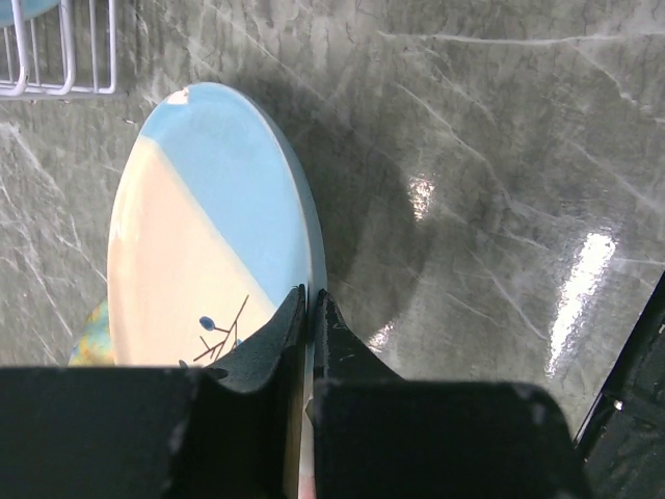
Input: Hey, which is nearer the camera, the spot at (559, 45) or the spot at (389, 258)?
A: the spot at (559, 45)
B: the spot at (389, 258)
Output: A
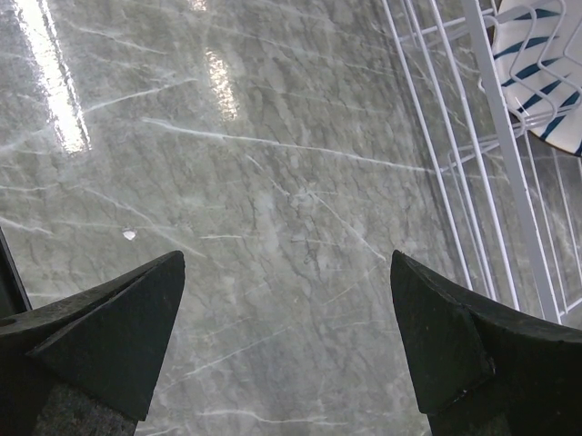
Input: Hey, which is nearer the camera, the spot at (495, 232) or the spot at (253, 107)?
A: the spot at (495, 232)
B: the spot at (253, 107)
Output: B
